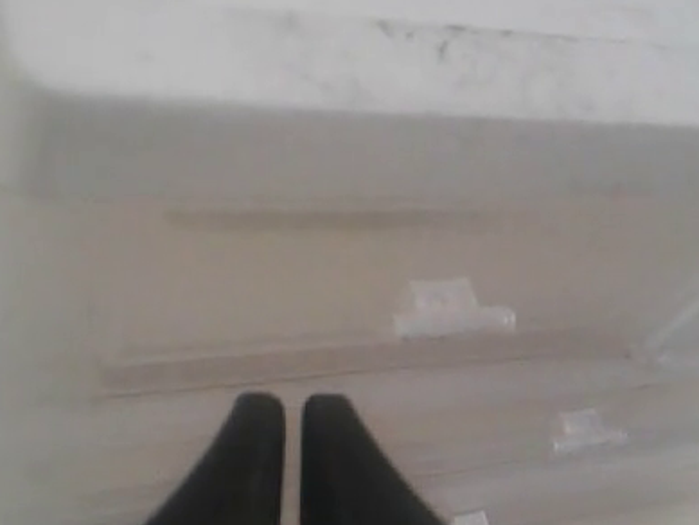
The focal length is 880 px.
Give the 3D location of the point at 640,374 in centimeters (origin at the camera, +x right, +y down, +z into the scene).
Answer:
(8.1, 3.1, 25.3)

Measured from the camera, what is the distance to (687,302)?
0.727 feet

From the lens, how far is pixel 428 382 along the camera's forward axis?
0.215m

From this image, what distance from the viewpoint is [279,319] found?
17.1 centimetres

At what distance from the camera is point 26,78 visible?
0.093 meters

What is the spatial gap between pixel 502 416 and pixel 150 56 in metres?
0.173

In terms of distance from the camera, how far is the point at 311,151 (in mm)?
113

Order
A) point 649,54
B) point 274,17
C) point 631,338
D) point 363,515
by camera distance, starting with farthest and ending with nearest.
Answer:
point 631,338 → point 649,54 → point 274,17 → point 363,515

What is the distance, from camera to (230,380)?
0.607ft

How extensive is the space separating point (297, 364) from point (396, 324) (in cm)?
2.3

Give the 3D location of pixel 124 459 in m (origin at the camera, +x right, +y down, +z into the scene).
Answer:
(-0.051, 0.044, 0.198)

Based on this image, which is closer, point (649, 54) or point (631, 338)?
point (649, 54)

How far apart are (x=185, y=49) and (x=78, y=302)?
0.059 m

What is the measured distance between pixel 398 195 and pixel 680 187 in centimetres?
5.6

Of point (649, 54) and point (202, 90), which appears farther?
point (649, 54)

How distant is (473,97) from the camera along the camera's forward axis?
0.395 feet

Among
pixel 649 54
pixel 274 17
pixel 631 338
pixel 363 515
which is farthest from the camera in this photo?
pixel 631 338

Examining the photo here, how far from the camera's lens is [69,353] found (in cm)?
15.7

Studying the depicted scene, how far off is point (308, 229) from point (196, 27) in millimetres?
48

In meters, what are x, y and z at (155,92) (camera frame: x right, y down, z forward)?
(-0.022, -0.019, 0.098)

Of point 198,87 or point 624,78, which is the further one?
point 624,78

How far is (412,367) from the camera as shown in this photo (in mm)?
206

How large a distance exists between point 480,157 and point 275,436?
50 mm
